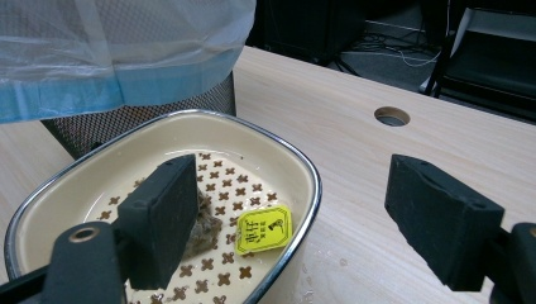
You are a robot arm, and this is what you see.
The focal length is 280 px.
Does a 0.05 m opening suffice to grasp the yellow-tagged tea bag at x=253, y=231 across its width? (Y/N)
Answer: Y.
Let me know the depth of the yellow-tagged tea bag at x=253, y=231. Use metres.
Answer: 0.154 m.
